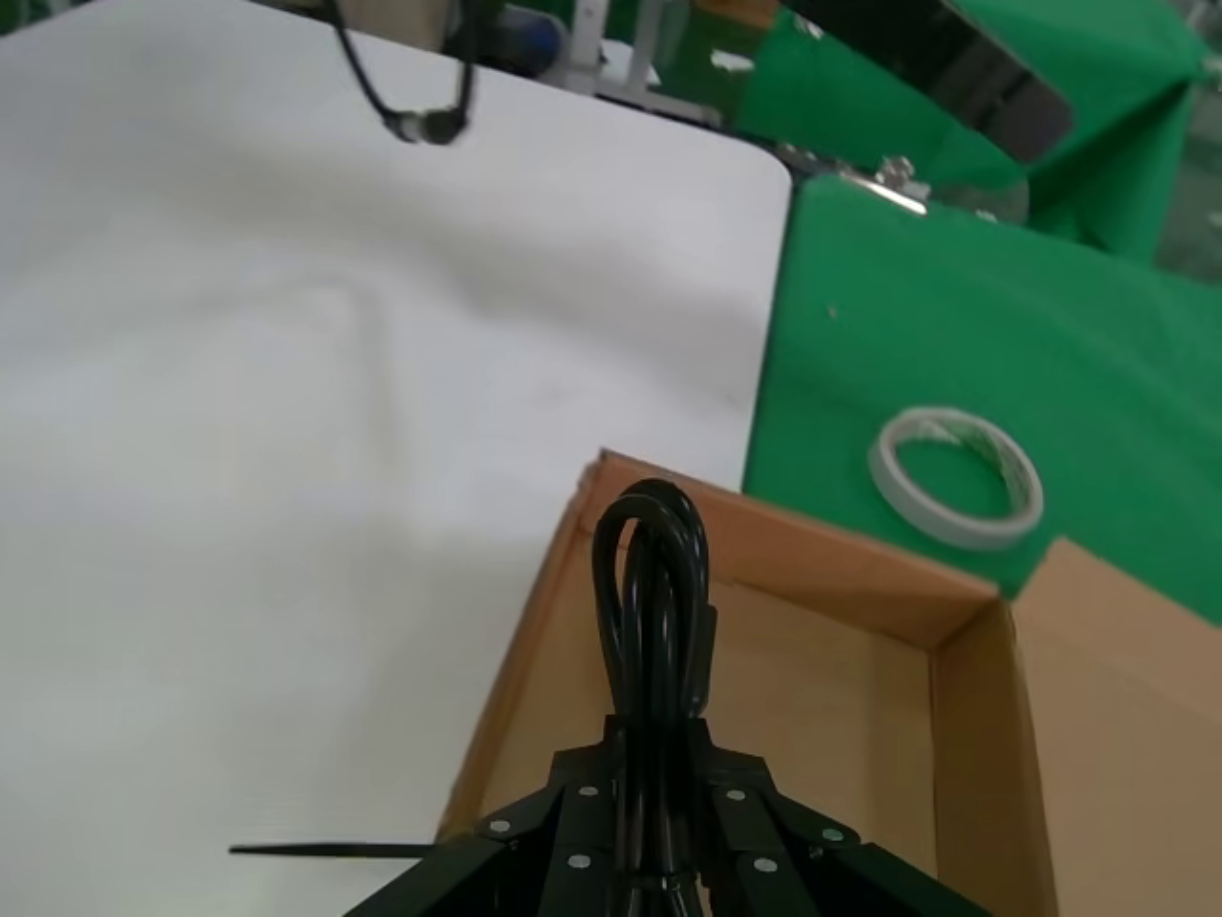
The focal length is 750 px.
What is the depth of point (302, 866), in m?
0.241
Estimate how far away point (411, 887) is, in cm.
9.0
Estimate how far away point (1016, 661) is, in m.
0.292
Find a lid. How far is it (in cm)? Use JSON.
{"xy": [1121, 667], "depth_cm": 31.3}
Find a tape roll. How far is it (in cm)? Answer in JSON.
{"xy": [948, 425], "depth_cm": 43.9}
